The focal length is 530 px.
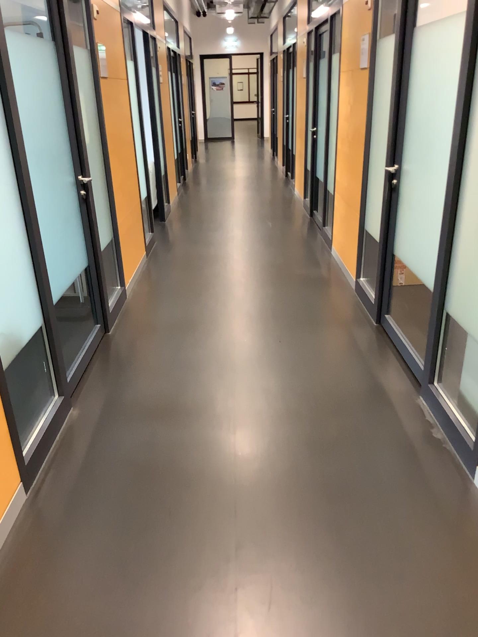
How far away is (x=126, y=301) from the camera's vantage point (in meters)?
4.09

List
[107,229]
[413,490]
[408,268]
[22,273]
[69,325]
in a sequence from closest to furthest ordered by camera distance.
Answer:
[413,490], [22,273], [69,325], [107,229], [408,268]

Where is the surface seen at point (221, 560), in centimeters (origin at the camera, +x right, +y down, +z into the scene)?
(-6, 85, 180)

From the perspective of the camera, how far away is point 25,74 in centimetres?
224

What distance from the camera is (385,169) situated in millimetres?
3586

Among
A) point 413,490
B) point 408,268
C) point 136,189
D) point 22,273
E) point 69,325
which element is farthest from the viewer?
point 136,189

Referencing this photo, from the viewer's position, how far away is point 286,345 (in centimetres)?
330

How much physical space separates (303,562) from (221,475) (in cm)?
54

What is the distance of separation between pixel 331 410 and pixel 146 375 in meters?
1.06

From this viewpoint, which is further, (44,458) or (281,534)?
(44,458)

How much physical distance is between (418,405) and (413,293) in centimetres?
157

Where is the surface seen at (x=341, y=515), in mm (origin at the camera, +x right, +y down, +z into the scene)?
(384, 759, 1968)

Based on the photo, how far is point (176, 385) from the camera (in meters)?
2.88

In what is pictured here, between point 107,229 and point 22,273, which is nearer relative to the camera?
point 22,273

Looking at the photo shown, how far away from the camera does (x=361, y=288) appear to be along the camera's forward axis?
4020 mm

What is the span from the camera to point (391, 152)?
11.7 feet

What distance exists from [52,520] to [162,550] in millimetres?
456

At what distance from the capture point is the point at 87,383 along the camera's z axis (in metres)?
2.95

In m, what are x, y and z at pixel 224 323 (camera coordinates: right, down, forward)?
(-0.10, 0.08, 3.63)

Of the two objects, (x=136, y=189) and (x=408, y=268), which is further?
(x=136, y=189)

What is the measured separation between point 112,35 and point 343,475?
3.27 metres

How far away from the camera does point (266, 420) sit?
256 centimetres

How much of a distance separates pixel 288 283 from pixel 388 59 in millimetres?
1757
